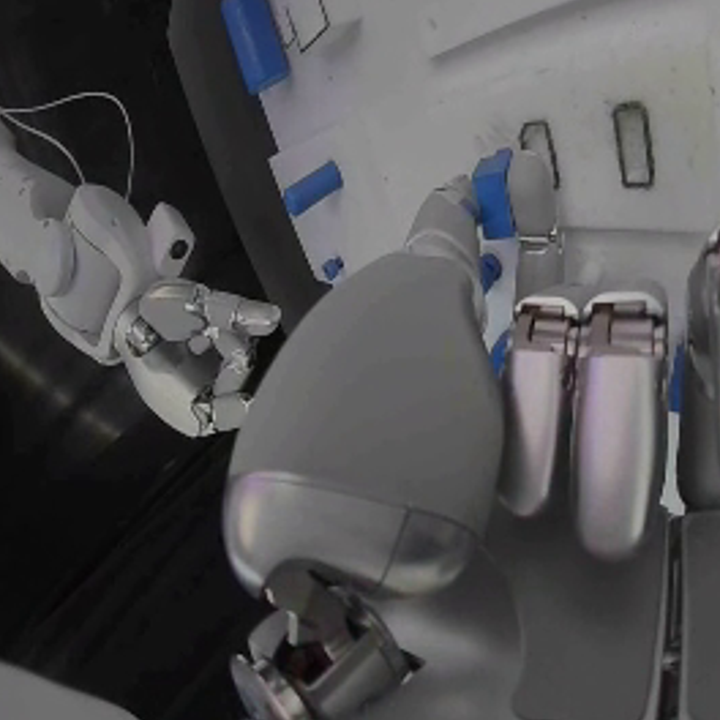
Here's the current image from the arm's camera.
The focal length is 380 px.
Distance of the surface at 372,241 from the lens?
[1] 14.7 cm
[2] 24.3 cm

2

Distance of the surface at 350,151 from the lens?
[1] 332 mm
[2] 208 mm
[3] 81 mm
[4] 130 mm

2

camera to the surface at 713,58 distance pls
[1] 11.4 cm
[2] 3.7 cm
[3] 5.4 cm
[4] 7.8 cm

3

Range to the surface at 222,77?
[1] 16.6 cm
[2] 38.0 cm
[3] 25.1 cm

2

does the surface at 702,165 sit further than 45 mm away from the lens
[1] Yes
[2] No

1

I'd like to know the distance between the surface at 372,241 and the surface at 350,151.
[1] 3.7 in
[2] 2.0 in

2

